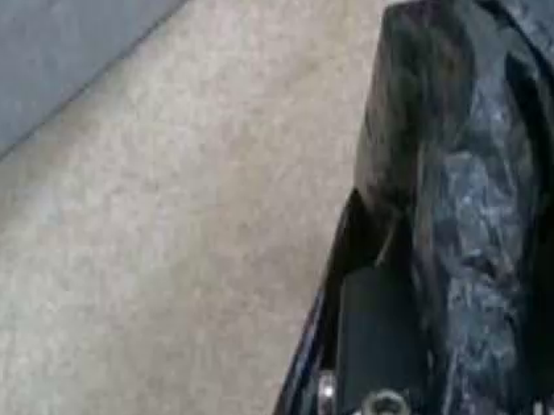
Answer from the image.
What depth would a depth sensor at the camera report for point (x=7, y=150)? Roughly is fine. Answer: Around 54 cm.
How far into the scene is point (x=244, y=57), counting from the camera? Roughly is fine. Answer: Around 58 cm.
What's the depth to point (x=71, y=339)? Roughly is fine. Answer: Around 47 cm.
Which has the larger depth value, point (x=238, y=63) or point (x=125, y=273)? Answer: Point (x=238, y=63).
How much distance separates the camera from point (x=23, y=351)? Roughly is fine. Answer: Around 47 cm.
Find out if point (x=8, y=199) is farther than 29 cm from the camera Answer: Yes.
